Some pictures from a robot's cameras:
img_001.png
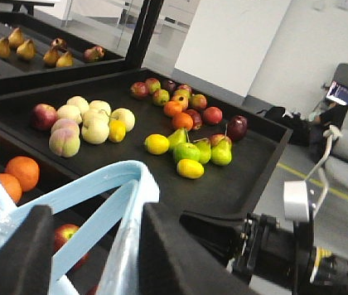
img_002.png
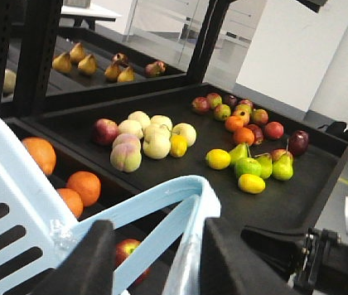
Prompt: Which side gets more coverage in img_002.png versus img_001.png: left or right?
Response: Left

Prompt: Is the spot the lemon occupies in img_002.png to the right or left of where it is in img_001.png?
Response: Right

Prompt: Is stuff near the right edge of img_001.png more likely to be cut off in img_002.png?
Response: Yes

